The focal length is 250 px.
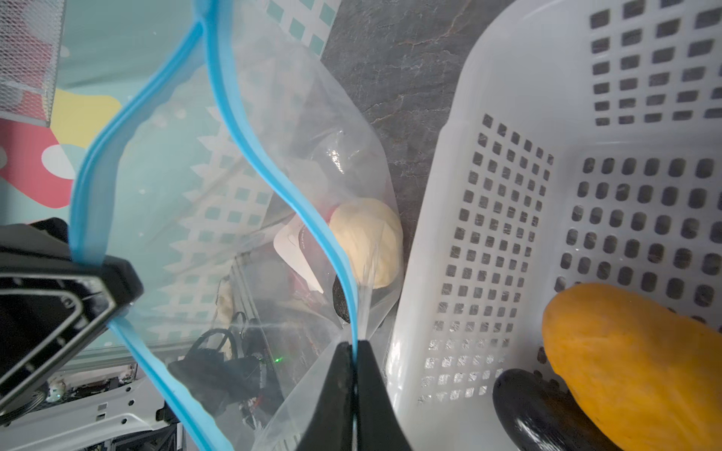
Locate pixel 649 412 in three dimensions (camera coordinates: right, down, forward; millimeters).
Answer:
(120, 75, 103)

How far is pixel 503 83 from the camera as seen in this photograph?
14.1cm

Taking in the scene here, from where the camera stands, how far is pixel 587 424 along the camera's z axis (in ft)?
0.440

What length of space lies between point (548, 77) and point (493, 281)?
118 millimetres

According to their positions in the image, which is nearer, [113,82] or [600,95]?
[600,95]

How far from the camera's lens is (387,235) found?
0.872 feet

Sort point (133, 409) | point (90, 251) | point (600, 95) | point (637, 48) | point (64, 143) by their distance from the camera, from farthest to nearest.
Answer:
point (64, 143)
point (133, 409)
point (600, 95)
point (637, 48)
point (90, 251)

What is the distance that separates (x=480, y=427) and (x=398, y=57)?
1.223 ft

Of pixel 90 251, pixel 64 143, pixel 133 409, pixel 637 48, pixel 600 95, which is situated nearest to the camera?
pixel 90 251

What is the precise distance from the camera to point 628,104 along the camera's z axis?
0.466 ft

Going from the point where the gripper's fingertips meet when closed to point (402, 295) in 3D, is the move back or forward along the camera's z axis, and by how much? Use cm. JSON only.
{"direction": "forward", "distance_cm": 5.4}

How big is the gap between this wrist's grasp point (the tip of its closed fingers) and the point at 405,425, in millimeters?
83

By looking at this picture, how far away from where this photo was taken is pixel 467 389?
0.554 feet

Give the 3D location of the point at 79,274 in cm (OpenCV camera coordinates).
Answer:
(-9.9, 2.0, 9.0)

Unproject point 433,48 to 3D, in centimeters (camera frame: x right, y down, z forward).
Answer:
(9.2, -18.5, 29.8)

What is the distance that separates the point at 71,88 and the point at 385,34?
498mm

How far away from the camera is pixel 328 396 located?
7.0 centimetres

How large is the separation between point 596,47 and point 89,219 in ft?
0.773

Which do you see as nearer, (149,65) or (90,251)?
(90,251)

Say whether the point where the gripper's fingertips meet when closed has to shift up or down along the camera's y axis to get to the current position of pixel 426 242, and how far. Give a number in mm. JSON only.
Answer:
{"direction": "up", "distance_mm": 36}

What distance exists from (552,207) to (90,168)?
25.5cm

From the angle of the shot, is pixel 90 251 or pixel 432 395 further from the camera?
pixel 432 395

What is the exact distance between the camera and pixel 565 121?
0.163 metres

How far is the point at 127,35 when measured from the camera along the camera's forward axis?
0.407 metres

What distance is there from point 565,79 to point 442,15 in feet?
0.700

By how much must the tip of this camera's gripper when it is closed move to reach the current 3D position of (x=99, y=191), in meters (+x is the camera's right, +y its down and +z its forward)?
(-0.097, -0.059, 0.002)

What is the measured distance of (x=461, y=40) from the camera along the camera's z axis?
0.271 m
